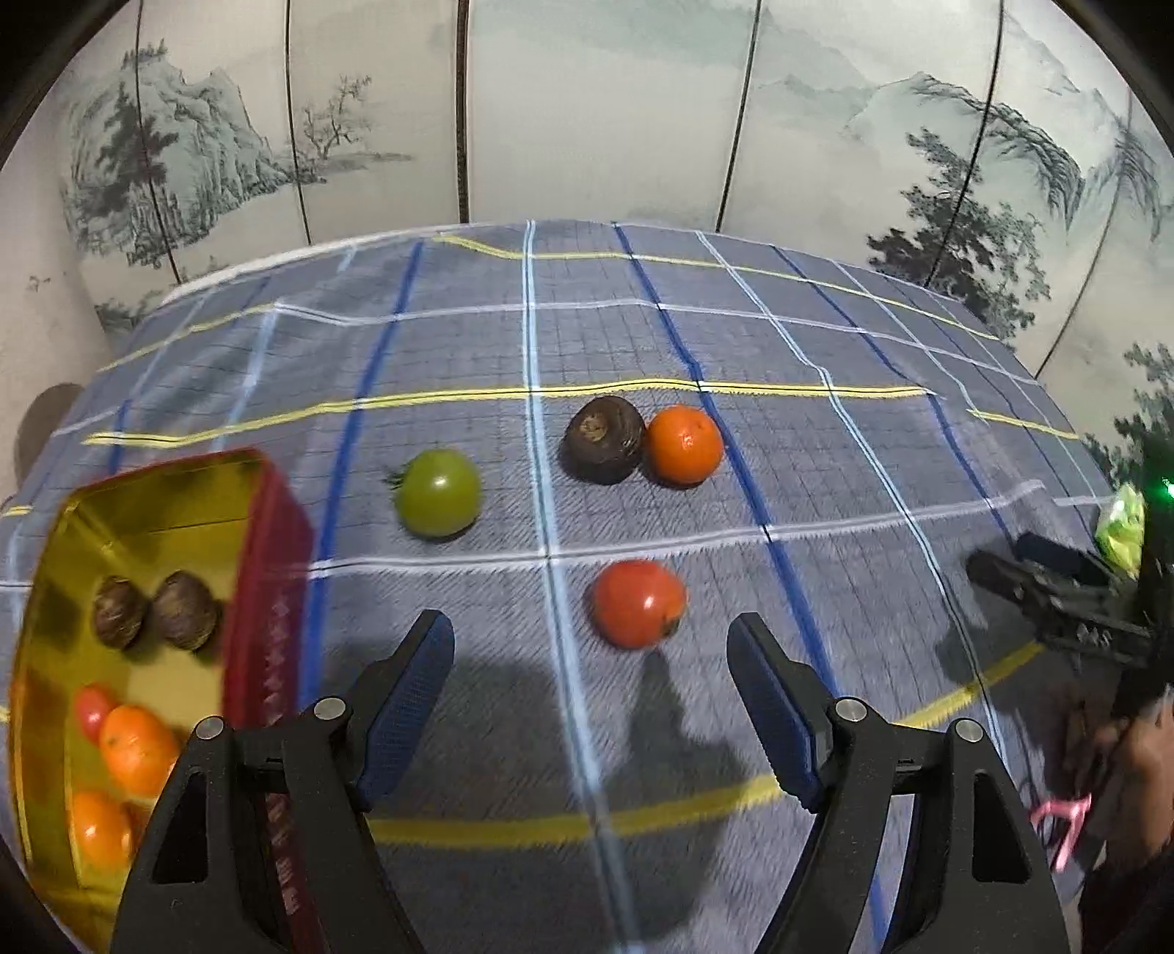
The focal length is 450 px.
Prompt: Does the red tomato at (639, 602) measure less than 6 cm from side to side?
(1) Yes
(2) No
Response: (1) Yes

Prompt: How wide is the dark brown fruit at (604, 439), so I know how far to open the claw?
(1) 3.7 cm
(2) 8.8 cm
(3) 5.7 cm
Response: (1) 3.7 cm

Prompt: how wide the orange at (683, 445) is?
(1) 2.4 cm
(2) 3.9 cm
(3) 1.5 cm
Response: (2) 3.9 cm

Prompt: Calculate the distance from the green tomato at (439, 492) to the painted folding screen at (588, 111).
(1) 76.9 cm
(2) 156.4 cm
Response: (1) 76.9 cm

